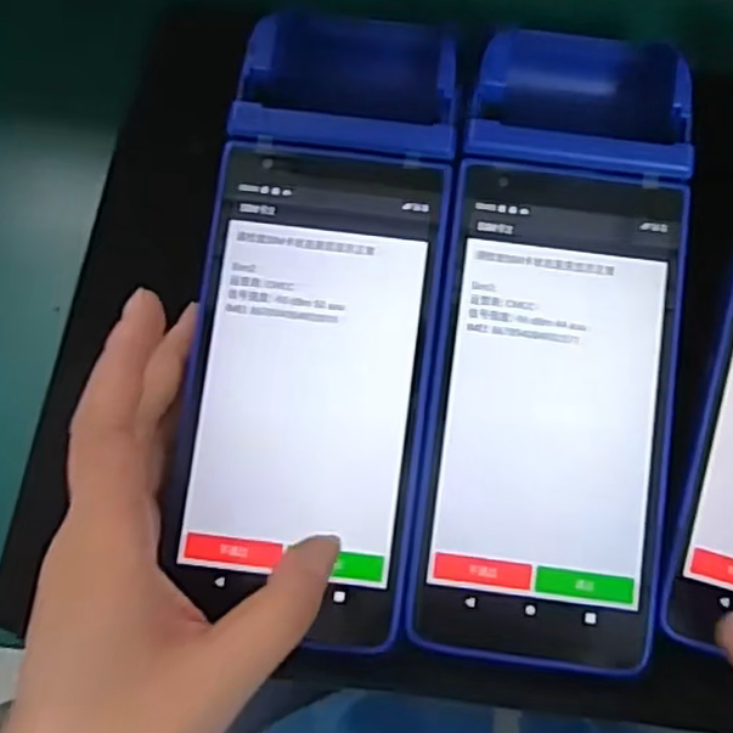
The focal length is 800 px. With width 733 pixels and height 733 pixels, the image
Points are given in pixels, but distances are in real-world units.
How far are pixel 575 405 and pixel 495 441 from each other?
30mm

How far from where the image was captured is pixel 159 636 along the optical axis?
232mm

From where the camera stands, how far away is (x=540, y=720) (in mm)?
350

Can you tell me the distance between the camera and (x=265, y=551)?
27.7 centimetres

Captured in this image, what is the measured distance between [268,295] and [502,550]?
4.50 inches

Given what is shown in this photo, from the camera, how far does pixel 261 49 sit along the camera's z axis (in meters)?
0.270

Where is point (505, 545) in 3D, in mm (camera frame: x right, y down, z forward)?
(47, 56, 269)

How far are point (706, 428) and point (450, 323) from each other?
3.63 inches

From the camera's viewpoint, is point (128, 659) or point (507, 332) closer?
point (128, 659)

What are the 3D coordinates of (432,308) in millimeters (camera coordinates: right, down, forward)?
(24, -21, 269)

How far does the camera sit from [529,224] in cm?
26.6

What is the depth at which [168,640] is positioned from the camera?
0.765 ft

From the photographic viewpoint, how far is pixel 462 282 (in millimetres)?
268

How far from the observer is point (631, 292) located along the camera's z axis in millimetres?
263

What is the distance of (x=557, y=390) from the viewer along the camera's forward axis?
26.8 centimetres

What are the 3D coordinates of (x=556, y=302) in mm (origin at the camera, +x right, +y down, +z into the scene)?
(66, -23, 266)

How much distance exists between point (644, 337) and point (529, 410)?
0.151 feet

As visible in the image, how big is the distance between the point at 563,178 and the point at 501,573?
0.133 meters

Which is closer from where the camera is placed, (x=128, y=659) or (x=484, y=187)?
(x=128, y=659)

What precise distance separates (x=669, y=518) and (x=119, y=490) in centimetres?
17.0
